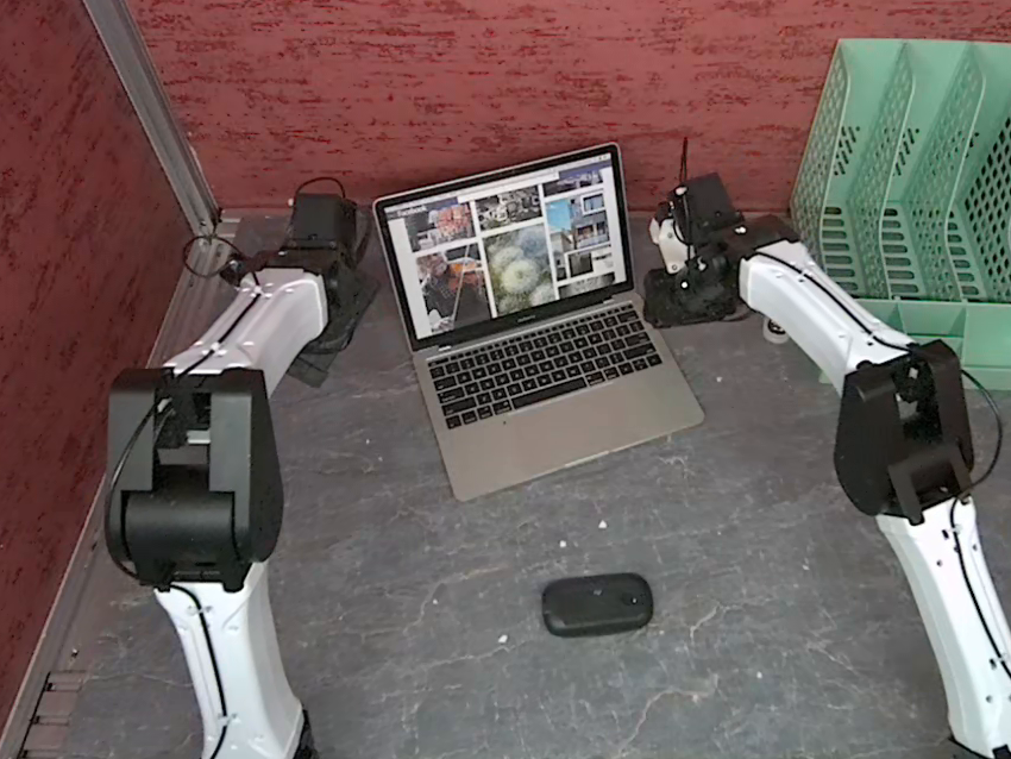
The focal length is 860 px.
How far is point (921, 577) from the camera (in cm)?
68.2
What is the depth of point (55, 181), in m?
0.924
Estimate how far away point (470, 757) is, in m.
0.796
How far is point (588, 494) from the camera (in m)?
0.962
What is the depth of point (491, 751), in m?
0.796
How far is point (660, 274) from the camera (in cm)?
99.4
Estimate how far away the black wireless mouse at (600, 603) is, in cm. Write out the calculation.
Edges: (544, 603), (655, 603)
Real size: about 11.3 cm
Size in the image = 655 - 544 = 111 px
Distance from the camera = focal length * real size / size in the image = 860 * 11.3 / 111 = 87.5 cm
